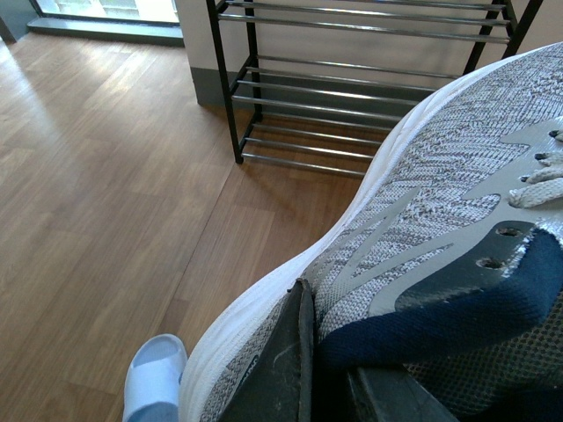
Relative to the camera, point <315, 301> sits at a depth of 8.6 cm.
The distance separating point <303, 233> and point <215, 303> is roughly 23.5 cm.
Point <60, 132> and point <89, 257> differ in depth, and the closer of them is point <89, 257>.
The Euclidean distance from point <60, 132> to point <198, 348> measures 114.3 cm.
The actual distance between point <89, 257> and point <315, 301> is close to 79.3 cm.
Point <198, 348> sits 14.1 cm from the camera.
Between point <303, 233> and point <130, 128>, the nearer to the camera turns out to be point <303, 233>.
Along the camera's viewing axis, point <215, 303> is 67.0 cm out.
